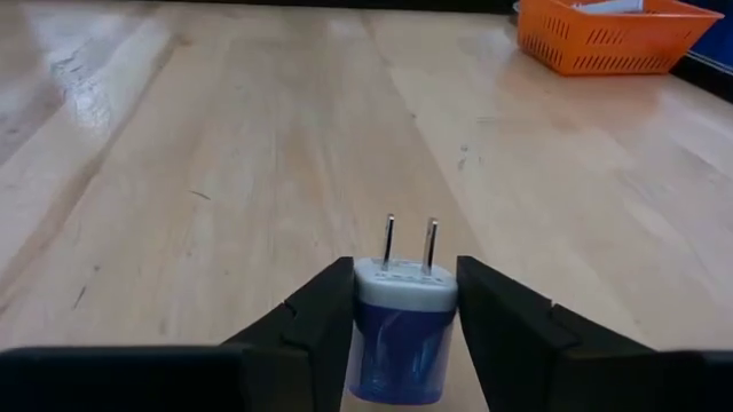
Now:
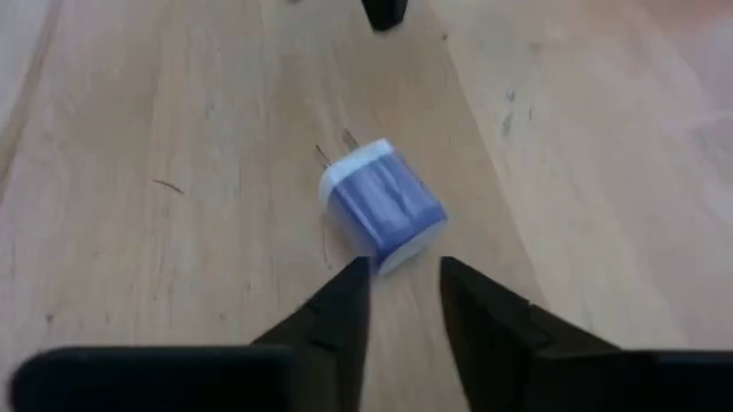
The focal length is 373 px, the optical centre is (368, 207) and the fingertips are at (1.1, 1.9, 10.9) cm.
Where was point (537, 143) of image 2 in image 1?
[486, 176]
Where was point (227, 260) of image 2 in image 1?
[236, 237]
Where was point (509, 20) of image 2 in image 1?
[463, 107]
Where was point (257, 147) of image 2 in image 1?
[267, 173]
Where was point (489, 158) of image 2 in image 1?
[447, 183]
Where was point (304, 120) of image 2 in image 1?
[304, 159]
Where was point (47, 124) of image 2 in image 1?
[120, 159]
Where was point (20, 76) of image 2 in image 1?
[108, 133]
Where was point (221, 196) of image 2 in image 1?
[237, 200]
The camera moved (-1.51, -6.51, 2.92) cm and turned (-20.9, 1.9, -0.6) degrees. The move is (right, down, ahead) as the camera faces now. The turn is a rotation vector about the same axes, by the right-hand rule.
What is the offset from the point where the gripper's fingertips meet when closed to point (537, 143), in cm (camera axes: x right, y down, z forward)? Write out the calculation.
Match in image 1: (486, 176)
Lens distortion: small
Without the rotation = (486, 176) rotated by (20.9, -1.9, 0.6) degrees = (485, 30)
Parallax in y = 30 - 143 = -113 px
Pixels from centre = 30 - 207 = -177 px
Depth = (focal length × move down - pixels from centre × move ahead) / parallax = (373 × (-6.51) - (-177) × 2.92) / (-113) = (-2428.23 - (-516.84)) / (-113) = -1911.39 / (-113) = 16.9 cm
Right of the camera = (x - centre x) × depth / focal length = (537 - 368) × 16.9 / 373 = 7.7 cm
Down from the camera = (y - centre y) × depth / focal length = (143 - 207) × 16.9 / 373 = -2.9 cm
Offset = (right, down, depth) - fingertips = (7.7, -2.9, 16.9) - (1.1, 1.9, 10.9) = (6.6, -4.8, 6.0) cm
Would the fingertips close on that exact spot? no
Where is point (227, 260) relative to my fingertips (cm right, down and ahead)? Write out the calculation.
Match in image 1: (236, 237)
Lens distortion: small
Without the rotation = (236, 237) rotated by (20.9, -1.9, 0.6) degrees = (217, 96)
Parallax in y = 96 - 260 = -164 px
Pixels from centre = 96 - 207 = -111 px
Depth = (focal length × move down - pixels from centre × move ahead) / parallax = (373 × (-6.51) - (-111) × 2.92) / (-164) = (-2428.23 - (-324.12)) / (-164) = -2104.11 / (-164) = 12.8 cm
Right of the camera = (x - centre x) × depth / focal length = (227 - 368) × 12.8 / 373 = -4.8 cm
Down from the camera = (y - centre y) × depth / focal length = (260 - 207) × 12.8 / 373 = 1.8 cm
Offset = (right, down, depth) - fingertips = (-4.8, 1.8, 12.8) - (1.1, 1.9, 10.9) = (-5.9, -0.1, 1.9) cm
Would the fingertips close on that exact spot? no
